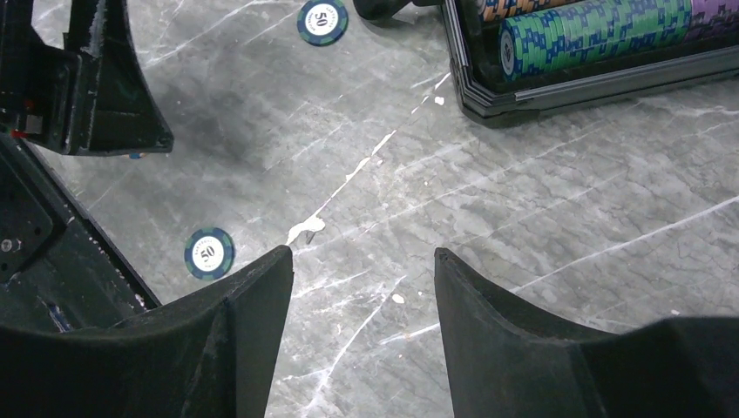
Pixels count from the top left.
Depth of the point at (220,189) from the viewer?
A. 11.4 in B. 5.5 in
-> A
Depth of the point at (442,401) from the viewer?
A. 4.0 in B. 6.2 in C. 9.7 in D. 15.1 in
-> C
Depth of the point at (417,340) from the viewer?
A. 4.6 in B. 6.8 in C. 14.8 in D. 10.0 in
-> D
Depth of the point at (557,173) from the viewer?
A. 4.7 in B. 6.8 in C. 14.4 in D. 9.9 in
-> D
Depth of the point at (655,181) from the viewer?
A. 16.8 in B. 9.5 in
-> B
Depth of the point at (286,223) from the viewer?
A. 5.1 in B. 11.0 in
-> B
